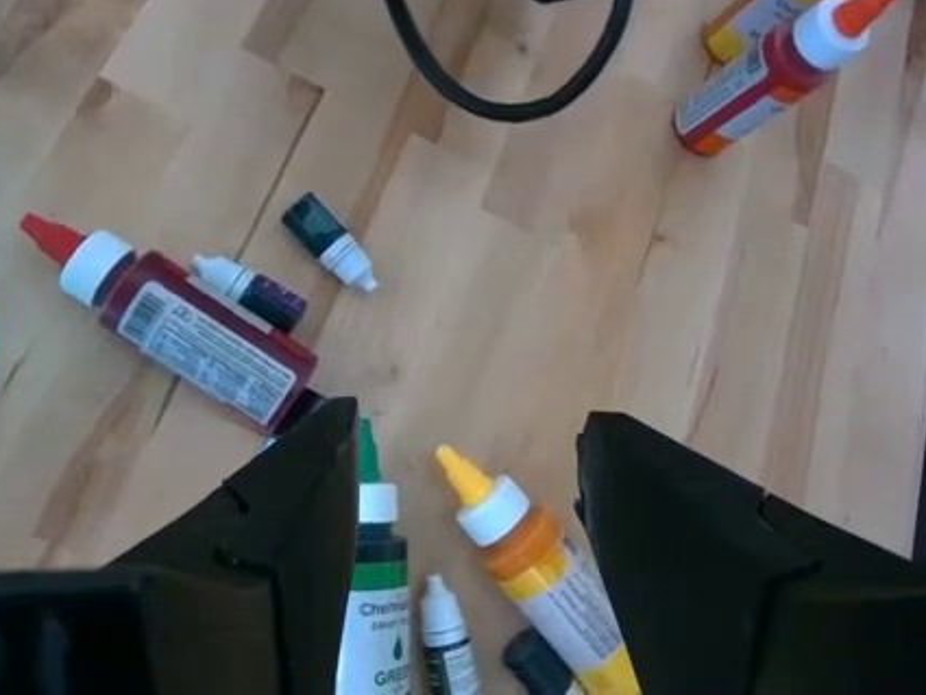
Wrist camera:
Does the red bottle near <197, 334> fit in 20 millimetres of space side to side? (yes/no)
No
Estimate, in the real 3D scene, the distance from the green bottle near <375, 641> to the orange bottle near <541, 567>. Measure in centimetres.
About 6.8 centimetres apart.
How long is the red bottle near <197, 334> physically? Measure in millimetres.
Around 120 millimetres long.
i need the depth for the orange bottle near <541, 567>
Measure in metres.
Somewhere near 0.267 metres.
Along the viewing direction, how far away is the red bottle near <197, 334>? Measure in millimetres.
Maybe 253 millimetres.
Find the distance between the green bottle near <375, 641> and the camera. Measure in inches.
Maybe 9.6 inches.
